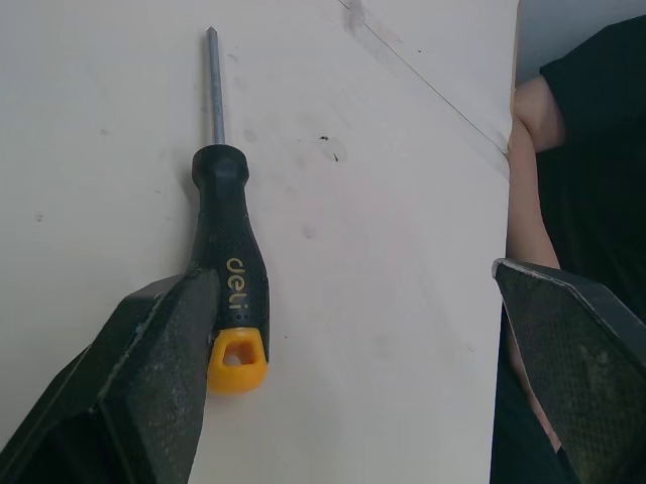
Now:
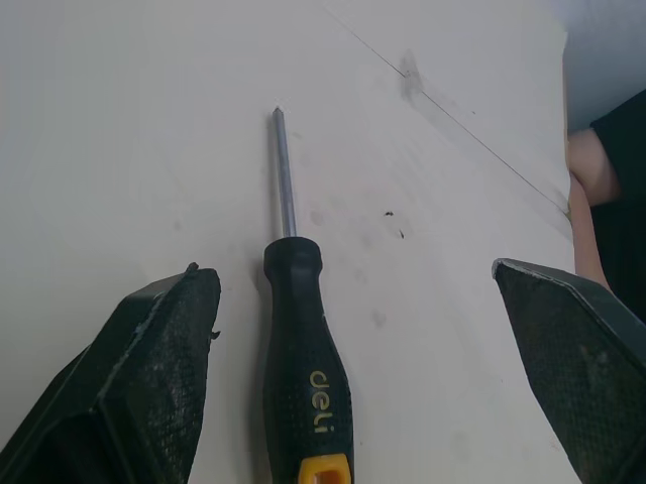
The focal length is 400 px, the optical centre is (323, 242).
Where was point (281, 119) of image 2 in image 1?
[214, 38]
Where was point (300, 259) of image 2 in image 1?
[225, 164]
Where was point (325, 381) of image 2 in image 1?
[241, 267]
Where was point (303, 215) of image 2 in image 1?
[235, 131]
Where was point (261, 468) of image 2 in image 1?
hidden
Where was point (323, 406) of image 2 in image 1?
[238, 287]
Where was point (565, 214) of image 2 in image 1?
[504, 154]
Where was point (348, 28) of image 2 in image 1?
out of view
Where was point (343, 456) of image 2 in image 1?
[256, 330]
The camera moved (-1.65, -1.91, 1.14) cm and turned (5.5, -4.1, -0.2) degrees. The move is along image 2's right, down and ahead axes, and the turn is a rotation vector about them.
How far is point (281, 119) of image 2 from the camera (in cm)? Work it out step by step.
In image 1: (214, 38)
Lens distortion: small
With the camera's turn undone = (214, 38) rotated by (-5.5, 4.1, 0.2) degrees = (249, 87)
Disparity in x = 249 - 281 = -32 px
Pixels from centre = 249 - 323 = -74 px
Depth = (focal length × move right - pixels from centre × move ahead) / disparity = (400 × (-1.65) - (-74) × 1.14) / (-32) = (-660 - (-84.36)) / (-32) = -575.64 / (-32) = 18.0 cm
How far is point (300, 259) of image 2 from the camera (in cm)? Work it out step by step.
In image 1: (225, 164)
Lens distortion: small
With the camera's turn undone = (225, 164) rotated by (-5.5, 4.1, 0.2) degrees = (256, 204)
Disparity in y = 204 - 259 = -55 px
Pixels from centre = 204 - 242 = -38 px
Depth = (focal length × move down - pixels from centre × move ahead) / disparity = (400 × (-1.91) - (-38) × 1.14) / (-55) = (-764 - (-43.32)) / (-55) = -720.68 / (-55) = 13.1 cm
